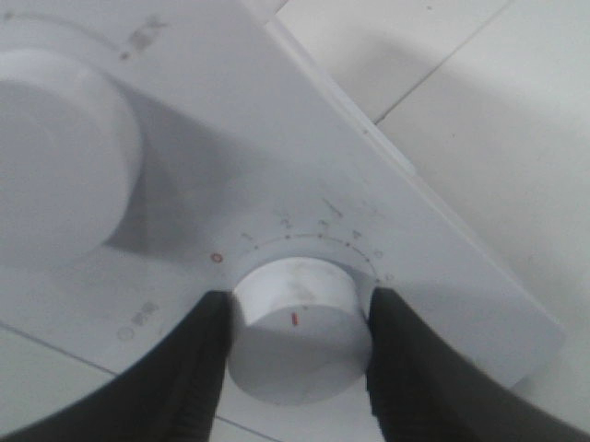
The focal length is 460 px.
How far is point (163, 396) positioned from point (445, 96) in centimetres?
33.4

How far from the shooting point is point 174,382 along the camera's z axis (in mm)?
77

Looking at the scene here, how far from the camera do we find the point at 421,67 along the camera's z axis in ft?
1.346

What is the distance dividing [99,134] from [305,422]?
114mm

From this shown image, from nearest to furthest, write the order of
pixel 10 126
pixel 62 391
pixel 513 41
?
pixel 10 126 → pixel 62 391 → pixel 513 41

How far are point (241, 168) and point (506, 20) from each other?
1.168ft

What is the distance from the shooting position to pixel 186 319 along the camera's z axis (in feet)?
0.318

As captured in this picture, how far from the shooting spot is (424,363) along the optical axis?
0.279 ft

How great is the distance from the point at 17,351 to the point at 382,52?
44.7 cm

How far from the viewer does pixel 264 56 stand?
8.7 cm

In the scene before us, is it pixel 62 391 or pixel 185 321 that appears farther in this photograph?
pixel 62 391

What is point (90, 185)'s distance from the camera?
82 millimetres

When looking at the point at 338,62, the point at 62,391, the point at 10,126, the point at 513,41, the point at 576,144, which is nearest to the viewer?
the point at 10,126

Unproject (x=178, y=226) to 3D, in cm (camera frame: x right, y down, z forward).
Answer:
(-2.7, 0.5, 10.5)

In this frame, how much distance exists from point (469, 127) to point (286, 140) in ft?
0.813

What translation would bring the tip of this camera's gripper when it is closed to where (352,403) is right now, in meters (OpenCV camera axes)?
(0.018, 0.031, 0.024)

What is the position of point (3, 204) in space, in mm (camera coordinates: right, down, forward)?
(-51, 0, 81)

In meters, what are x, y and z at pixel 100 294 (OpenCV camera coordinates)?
(-0.047, 0.022, 0.112)

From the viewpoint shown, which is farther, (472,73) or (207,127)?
(472,73)

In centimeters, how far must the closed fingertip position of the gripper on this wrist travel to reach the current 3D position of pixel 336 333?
1.8

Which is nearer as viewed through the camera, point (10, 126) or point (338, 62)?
point (10, 126)

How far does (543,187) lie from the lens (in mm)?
239

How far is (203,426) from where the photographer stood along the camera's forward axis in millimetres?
108

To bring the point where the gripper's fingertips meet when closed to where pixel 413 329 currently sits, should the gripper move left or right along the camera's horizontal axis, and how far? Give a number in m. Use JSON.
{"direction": "right", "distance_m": 0.025}

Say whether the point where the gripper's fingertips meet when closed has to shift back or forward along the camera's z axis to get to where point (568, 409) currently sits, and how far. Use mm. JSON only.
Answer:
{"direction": "forward", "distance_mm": 47}

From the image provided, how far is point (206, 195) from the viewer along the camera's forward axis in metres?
0.101
